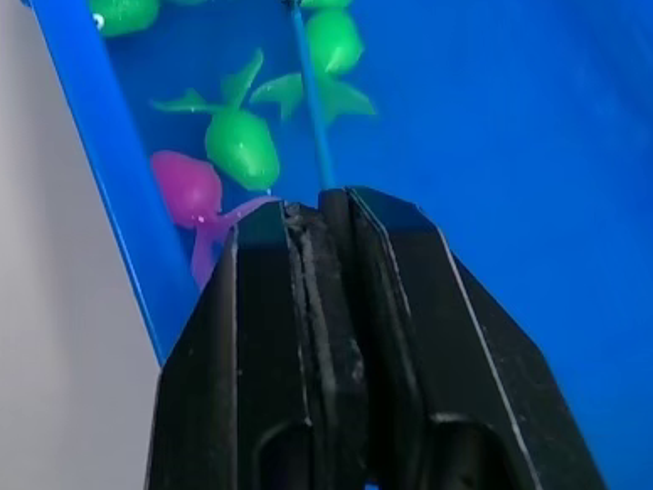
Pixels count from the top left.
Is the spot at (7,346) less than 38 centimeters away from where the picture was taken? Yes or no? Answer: yes
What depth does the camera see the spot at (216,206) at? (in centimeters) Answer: The camera is 17.4 centimeters from the spot at (216,206).
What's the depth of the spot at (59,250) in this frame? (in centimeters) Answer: Maybe 17.3 centimeters.
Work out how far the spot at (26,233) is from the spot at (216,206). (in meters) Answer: The distance is about 0.053 meters.
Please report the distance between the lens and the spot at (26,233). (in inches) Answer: Maybe 6.8 inches.
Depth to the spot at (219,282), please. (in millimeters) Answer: It's about 70 millimeters away.
